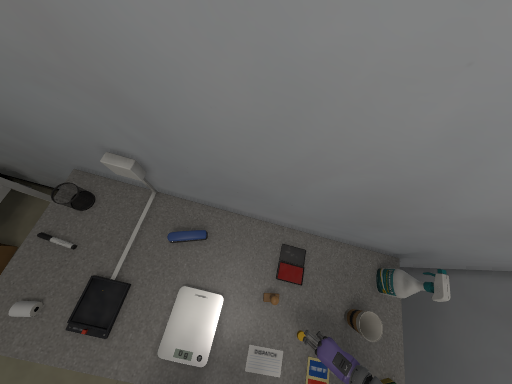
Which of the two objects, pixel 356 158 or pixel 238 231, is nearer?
pixel 356 158

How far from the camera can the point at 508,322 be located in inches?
25.01

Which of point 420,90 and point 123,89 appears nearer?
point 420,90

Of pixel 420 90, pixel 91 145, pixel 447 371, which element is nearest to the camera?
pixel 420 90

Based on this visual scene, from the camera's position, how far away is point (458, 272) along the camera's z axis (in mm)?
808

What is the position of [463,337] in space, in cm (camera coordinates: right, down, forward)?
(81.5, 57.2, 73.5)

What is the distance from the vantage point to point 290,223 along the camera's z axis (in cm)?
77.9

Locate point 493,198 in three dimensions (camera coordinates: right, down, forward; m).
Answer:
(0.404, 0.011, 0.318)

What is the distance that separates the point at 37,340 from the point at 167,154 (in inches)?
29.40

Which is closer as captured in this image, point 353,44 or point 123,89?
point 353,44

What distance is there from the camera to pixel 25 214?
58.64 inches

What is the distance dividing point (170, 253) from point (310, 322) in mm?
609

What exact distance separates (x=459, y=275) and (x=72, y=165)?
1682mm

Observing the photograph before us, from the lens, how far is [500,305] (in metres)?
0.664

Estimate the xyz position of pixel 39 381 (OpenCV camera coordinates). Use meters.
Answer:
(-1.378, 1.206, 1.190)

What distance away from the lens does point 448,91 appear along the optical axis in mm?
185

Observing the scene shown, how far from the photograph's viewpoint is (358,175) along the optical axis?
0.350m

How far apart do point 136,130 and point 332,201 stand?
0.482 m

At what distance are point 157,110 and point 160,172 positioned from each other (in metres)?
0.313

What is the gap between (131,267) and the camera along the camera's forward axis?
0.698 m

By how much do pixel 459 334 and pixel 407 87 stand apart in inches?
43.24

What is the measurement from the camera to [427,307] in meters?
0.886

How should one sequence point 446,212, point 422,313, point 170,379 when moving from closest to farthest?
1. point 446,212
2. point 170,379
3. point 422,313
